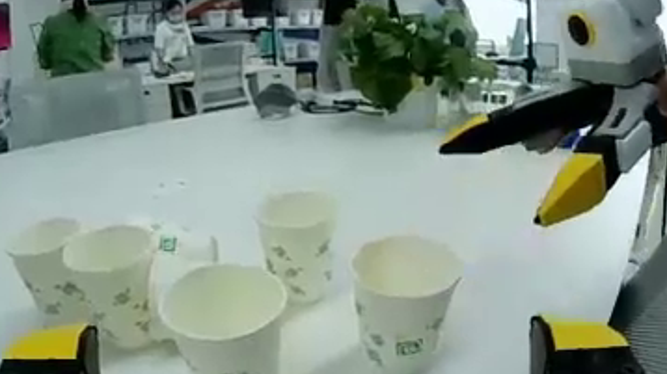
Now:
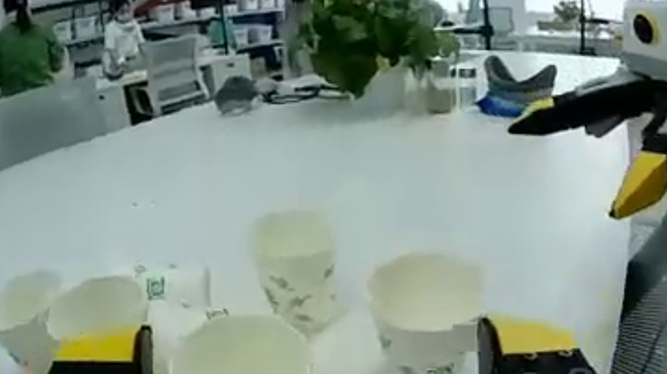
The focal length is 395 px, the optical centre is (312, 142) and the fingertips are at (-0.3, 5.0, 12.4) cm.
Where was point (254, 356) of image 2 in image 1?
[236, 293]
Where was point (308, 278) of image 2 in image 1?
[304, 250]
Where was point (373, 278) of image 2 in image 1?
[359, 253]
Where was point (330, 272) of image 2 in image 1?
[325, 248]
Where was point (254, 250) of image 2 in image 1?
[259, 218]
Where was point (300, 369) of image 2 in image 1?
[273, 307]
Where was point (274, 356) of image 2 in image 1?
[253, 295]
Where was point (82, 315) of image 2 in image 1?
[96, 253]
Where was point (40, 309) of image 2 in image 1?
[58, 245]
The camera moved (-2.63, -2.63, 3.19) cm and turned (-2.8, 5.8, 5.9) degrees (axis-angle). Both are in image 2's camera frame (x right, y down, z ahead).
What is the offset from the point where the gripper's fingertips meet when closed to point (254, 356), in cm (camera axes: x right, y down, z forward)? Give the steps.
Same point in image 1: (236, 293)
Lens distortion: too large to triangulate
Estimated depth ≈ 19.7 cm
Right of the camera ≈ -3.3 cm
Down from the camera ≈ 12.0 cm
Offset = (right, down, depth) − fingertips = (-3.3, 12.0, 19.7) − (-0.3, 5.0, 12.4) = (-3.0, 7.0, 7.3) cm
Would closing now pinch that exact spot? no
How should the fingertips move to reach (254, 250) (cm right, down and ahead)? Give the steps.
Same point in image 1: (259, 218)
Lens distortion: small
Without the rotation = (259, 218) rotated by (2.8, -5.8, -5.9) degrees = (226, 206)
Parallax in y = 206 − 250 = -44 px
Pixels from centre = 206 − 142 = 64 px
Depth = (focal length × move down − pixels from centre × move ahead) ÷ parallax = (395 × (-2.63) − 64 × 3.19) ÷ (-44) = (-1038.85 − 204.16) ÷ (-44) = -1243.01 ÷ (-44) = 28.3 cm
Right of the camera ≈ -4.3 cm
Down from the camera ≈ 7.9 cm
Offset = (right, down, depth) − fingertips = (-4.3, 7.9, 28.3) − (-0.3, 5.0, 12.4) = (-4.0, 2.9, 15.9) cm
Would closing now pinch that exact spot? no
